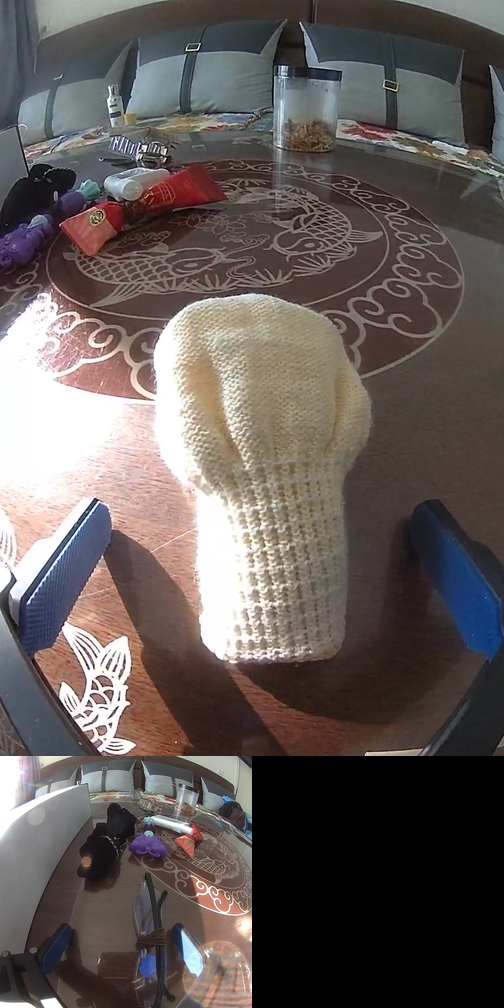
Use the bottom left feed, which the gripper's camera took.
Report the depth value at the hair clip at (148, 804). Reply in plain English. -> In camera coordinates, the hair clip at (148, 804) has a depth of 10.4 inches.
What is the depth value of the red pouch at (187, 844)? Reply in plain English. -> The distance from the camera to the red pouch at (187, 844) is 7.1 inches.
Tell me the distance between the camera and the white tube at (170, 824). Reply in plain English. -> The distance from the camera to the white tube at (170, 824) is 8.5 inches.
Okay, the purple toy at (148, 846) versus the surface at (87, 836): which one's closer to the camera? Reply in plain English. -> Between the purple toy at (148, 846) and the surface at (87, 836), the one that comes first in depth is the purple toy at (148, 846).
